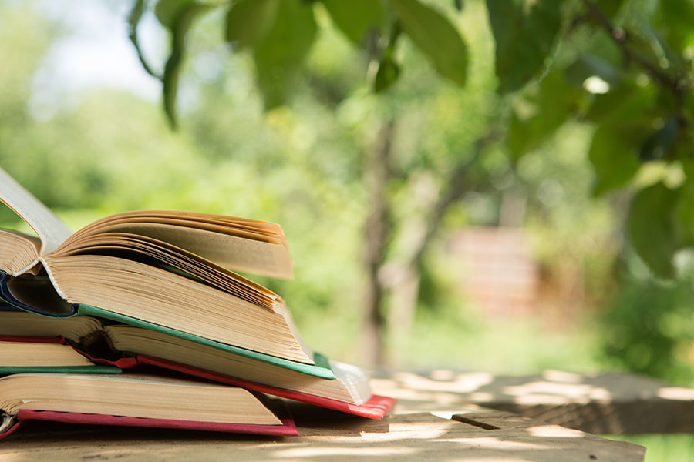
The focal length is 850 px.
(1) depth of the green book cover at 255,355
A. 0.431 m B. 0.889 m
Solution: A
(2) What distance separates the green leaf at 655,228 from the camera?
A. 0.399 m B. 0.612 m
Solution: B
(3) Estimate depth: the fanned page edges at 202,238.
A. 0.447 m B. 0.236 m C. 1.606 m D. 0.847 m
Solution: A
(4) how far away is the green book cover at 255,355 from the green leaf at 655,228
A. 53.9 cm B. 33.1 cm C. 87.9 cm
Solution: B
